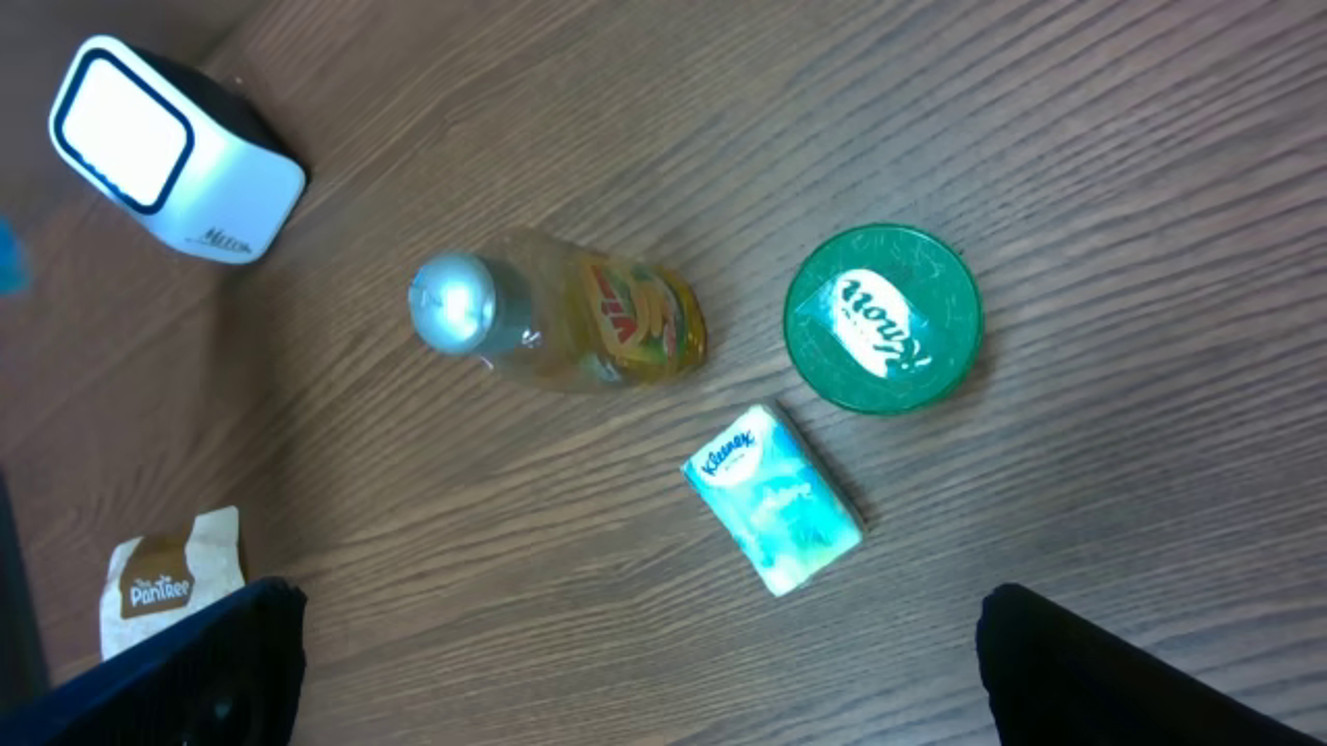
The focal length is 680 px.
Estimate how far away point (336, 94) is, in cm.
43.9
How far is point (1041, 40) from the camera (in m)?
0.28
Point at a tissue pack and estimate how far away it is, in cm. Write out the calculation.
Position in the image: (774, 498)
Opposite edges: (723, 431), (825, 567)
Span in pixels = sqrt((825 - 723)^2 + (567 - 431)^2) = 170 px
Real span: about 7.3 cm
Distance = focal length * real span / span in pixels = 680 * 7.3 / 170 = 29.2 cm
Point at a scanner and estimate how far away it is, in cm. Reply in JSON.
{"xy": [179, 152], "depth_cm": 40.2}
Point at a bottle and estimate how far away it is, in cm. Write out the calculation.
Position in the image: (602, 330)
Opposite edges: (538, 387), (578, 245)
Span in pixels = sqrt((578 - 538)^2 + (387 - 245)^2) = 148 px
Real span: about 5.3 cm
Distance = focal length * real span / span in pixels = 680 * 5.3 / 148 = 24.4 cm
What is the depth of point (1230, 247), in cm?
25.2
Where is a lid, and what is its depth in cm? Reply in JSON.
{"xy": [878, 318], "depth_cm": 22.3}
